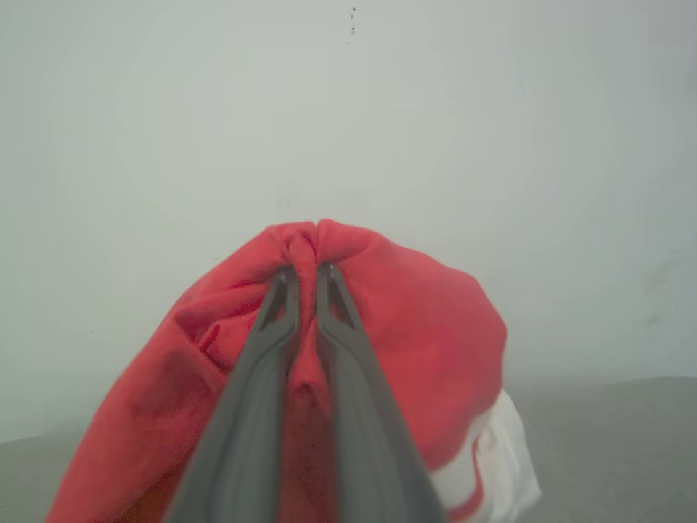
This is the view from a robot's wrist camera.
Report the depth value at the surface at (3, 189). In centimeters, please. 44.9cm.
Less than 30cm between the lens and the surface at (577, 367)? no
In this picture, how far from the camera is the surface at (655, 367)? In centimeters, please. Depth: 78.5cm.
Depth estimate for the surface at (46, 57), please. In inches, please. Somewhere near 16.5in.
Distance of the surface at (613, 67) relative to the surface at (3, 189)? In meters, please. Roughly 0.963m.
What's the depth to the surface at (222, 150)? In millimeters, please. Around 498mm.
